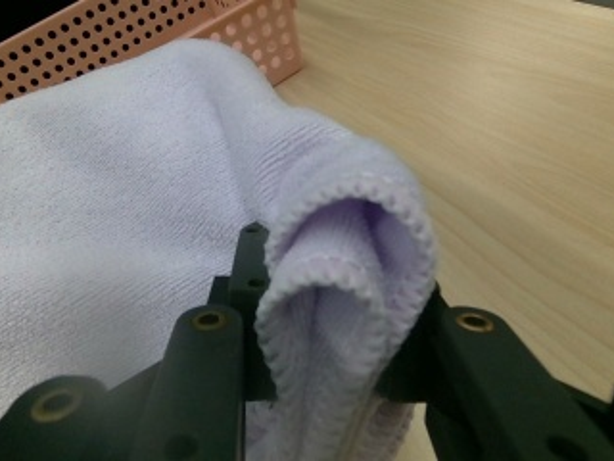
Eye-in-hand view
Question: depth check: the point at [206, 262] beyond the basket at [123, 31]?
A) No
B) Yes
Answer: A) No

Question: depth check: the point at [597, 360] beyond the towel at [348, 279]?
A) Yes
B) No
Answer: A) Yes

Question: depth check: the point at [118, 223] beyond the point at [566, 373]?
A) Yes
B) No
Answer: B) No

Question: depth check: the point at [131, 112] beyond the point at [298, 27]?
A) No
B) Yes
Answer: A) No

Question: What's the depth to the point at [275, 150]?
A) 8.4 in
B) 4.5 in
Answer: B) 4.5 in

